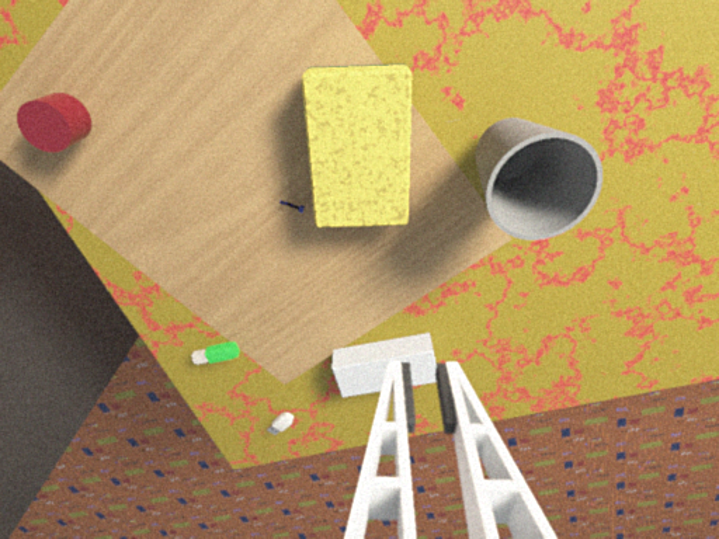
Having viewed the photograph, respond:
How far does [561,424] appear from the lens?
1.53 metres

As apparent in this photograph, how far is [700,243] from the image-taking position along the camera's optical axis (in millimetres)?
396

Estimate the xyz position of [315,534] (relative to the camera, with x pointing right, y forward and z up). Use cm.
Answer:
(-18.3, 188.2, -109.6)

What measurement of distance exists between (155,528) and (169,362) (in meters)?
1.81

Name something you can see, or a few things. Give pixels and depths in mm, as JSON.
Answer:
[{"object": "plug", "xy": [216, 353], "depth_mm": 446}, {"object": "sponge", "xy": [358, 143], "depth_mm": 317}, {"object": "cup", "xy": [537, 177], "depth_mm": 344}, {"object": "cylinder", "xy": [54, 121], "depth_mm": 314}, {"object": "box", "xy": [374, 358], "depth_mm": 434}]

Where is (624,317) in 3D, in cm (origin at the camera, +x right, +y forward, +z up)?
(25.5, 43.8, -4.7)

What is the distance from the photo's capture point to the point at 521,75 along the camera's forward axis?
32.5 centimetres

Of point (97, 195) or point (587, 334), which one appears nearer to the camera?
point (97, 195)

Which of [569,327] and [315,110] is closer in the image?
[315,110]

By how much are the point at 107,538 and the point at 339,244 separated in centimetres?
216.0

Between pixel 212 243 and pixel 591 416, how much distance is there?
4.968ft

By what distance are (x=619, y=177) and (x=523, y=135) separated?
5.47 inches

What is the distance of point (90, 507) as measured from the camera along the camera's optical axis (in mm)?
1787

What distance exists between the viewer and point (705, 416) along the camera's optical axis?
150.3 centimetres

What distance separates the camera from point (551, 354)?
463 millimetres

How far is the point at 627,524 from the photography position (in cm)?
183.7

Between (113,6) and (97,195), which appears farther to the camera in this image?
(97,195)

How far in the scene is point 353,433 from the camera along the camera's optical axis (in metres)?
0.53
